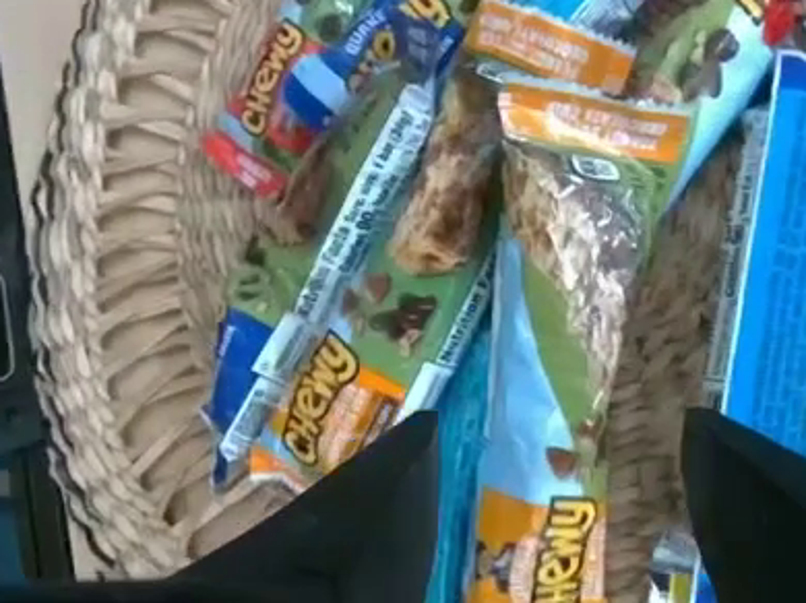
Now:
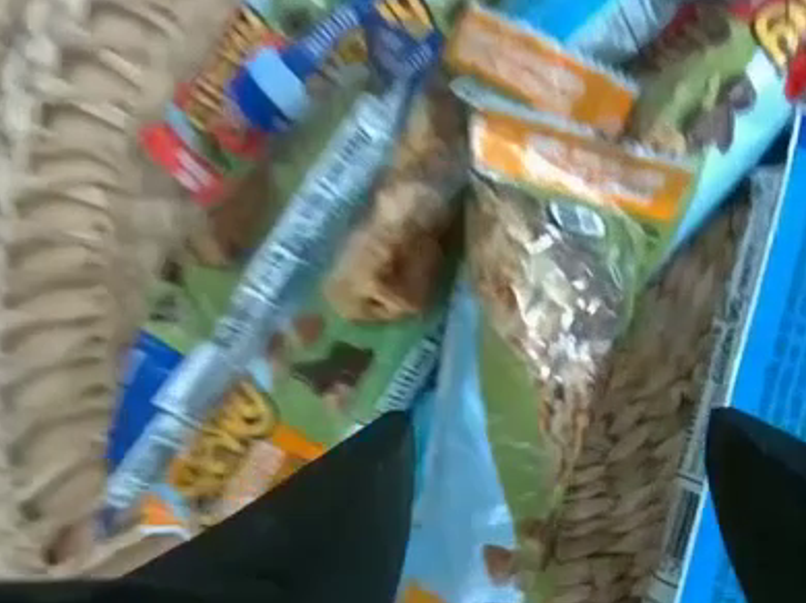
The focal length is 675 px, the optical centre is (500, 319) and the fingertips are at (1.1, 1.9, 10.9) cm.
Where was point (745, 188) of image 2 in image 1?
[737, 129]
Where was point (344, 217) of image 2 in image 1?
[395, 190]
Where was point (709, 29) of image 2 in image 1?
out of view
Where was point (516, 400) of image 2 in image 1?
[559, 325]
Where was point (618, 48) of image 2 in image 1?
[615, 19]
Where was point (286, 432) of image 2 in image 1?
[368, 375]
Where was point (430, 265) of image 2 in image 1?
[476, 220]
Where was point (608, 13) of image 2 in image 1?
out of view
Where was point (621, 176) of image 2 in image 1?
[628, 128]
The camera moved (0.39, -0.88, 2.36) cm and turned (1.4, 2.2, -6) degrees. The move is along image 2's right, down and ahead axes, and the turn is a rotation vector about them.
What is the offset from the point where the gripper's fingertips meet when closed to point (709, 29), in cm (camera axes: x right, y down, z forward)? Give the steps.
Same point in image 1: out of view, so can't triangulate
Depth ≈ 13.8 cm
Right of the camera = (x - centre x) × depth / focal length = (709 - 500) × 13.8 / 675 = 4.3 cm
Down from the camera = (y - centre y) × depth / focal length = (29 - 319) × 13.8 / 675 = -5.9 cm
From the fingertips = (right, down, depth) - fingertips = (4.3, -5.9, 13.8) - (1.1, 1.9, 10.9) = (3.2, -7.8, 2.9) cm
Would closing now pinch that exact spot? no
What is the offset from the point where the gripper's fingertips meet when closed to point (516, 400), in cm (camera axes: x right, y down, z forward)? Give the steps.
Same point in image 1: (559, 325)
Lens distortion: small
With the camera's turn undone = (559, 325) rotated by (-1.4, -2.2, 6) degrees = (531, 346)
Disparity in y = 346 - 400 = -54 px
Pixels from centre = 346 - 319 = 27 px
Depth = (focal length × move down - pixels from centre × move ahead) / disparity = (675 × (-0.88) - 27 × 2.36) / (-54) = (-594 - 63.72) / (-54) = -657.72 / (-54) = 12.2 cm
Right of the camera = (x - centre x) × depth / focal length = (516 - 500) × 12.2 / 675 = 0.3 cm
Down from the camera = (y - centre y) × depth / focal length = (400 - 319) × 12.2 / 675 = 1.5 cm
From the fingertips = (right, down, depth) - fingertips = (0.3, 1.5, 12.2) - (1.1, 1.9, 10.9) = (-0.8, -0.4, 1.3) cm
Would closing now pinch that exact spot? maybe
